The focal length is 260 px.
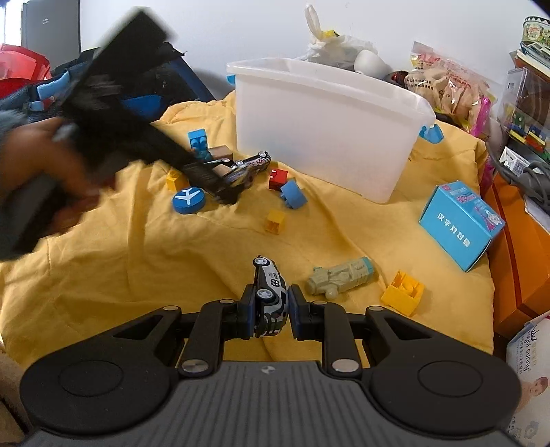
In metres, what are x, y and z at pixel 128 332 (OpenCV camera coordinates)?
(-0.046, 0.032, 0.068)

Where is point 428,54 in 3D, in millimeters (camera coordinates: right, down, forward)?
(416, -471, 466)

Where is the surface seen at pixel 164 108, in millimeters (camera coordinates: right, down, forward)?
(-314, -357, 634)

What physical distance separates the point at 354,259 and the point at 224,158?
19.7 cm

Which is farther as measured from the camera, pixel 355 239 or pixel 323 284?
pixel 355 239

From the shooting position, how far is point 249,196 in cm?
29.7

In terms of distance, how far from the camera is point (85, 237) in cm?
22.0

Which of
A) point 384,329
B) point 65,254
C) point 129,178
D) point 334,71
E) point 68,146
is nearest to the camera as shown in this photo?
point 384,329

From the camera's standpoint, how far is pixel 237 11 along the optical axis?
677mm

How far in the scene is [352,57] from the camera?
542mm

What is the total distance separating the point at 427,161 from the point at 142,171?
0.456 m

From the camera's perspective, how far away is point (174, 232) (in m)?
0.244

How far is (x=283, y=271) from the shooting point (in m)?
0.223

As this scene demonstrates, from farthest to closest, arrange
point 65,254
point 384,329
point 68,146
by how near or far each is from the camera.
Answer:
point 65,254 > point 68,146 > point 384,329

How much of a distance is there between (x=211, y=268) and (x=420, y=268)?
0.699 feet

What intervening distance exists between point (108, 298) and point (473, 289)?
364mm

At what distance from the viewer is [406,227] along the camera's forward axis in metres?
0.287

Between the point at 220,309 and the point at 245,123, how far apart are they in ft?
0.978

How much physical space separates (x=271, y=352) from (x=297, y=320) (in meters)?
0.088

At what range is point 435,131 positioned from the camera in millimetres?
259

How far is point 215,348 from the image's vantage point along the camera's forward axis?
0.063 metres

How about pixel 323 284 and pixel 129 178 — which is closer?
pixel 323 284

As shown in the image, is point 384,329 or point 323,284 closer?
point 384,329
